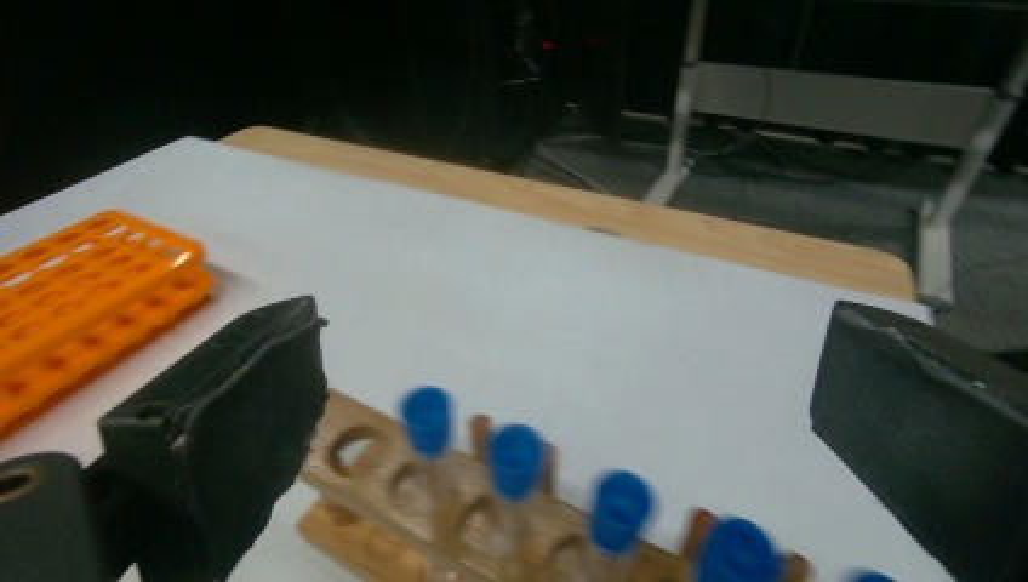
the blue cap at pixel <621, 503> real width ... 1.2 centimetres
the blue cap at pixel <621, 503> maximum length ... 2.0 centimetres
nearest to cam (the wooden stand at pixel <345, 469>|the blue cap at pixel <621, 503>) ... the blue cap
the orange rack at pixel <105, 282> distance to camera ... 35.0 centimetres
